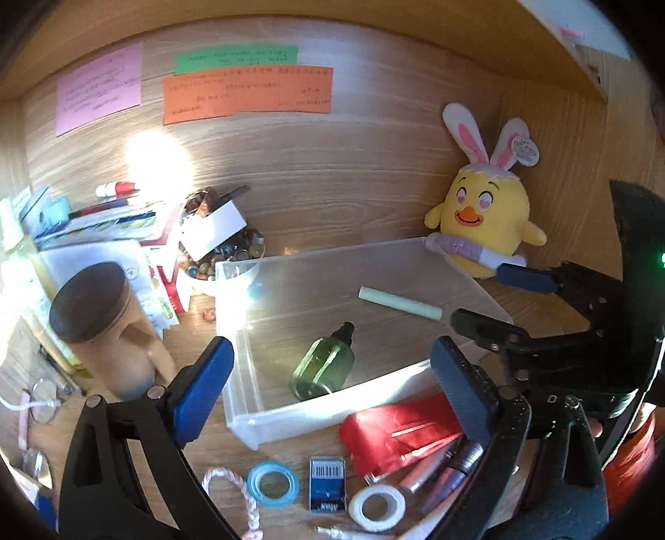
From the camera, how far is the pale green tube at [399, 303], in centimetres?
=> 30.1 centimetres
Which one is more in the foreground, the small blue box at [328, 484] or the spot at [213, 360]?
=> The spot at [213, 360]
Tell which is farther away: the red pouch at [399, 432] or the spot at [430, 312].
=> The spot at [430, 312]
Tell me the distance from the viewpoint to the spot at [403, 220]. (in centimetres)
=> 42.4 centimetres
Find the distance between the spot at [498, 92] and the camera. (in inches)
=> 12.0 inches
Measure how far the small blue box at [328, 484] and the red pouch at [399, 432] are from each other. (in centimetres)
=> 6.9 centimetres
